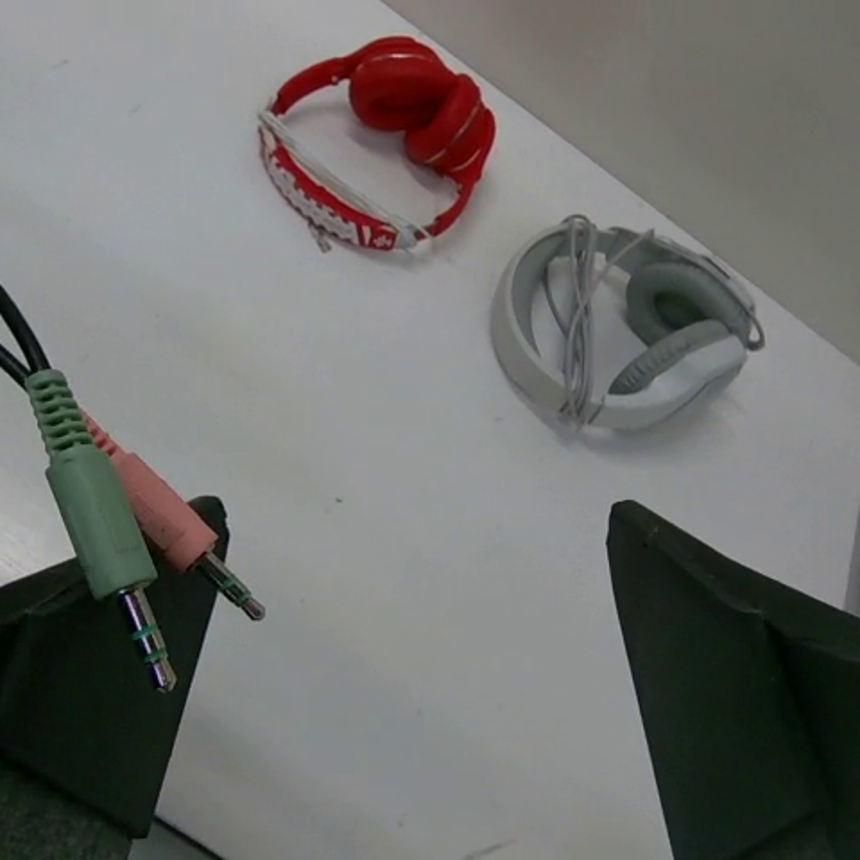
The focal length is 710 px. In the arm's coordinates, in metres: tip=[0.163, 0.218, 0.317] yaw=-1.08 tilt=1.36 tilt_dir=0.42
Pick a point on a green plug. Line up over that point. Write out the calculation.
Green plug: pixel (90, 506)
Where the gripper would land: (257, 685)
Gap right in the image ≈ -0.058 m
Gap up in the image ≈ -0.015 m (measured in the arm's xy plane; from this camera angle, the point appears above the landing spot)
Image right, in the arm's axes = (cos(yaw), sin(yaw)) = (cos(-1.08), sin(-1.08)) = (0.471, -0.882)
Image up, in the arm's axes = (-sin(yaw), cos(yaw)) = (0.882, 0.471)
Move = gap right * image right + gap up * image up = -0.058 * (0.471, -0.882) + (-0.015) * (0.882, 0.471) = (-0.041, 0.044) m
New position = tip + move = (0.163, 0.218) + (-0.041, 0.044) = (0.122, 0.262) m
Length of the move = sqrt((-0.041)^2 + 0.044^2) = 0.060 m
Lined up to begin with (within 0.02 m)? 0.060 >= 0.02, so no
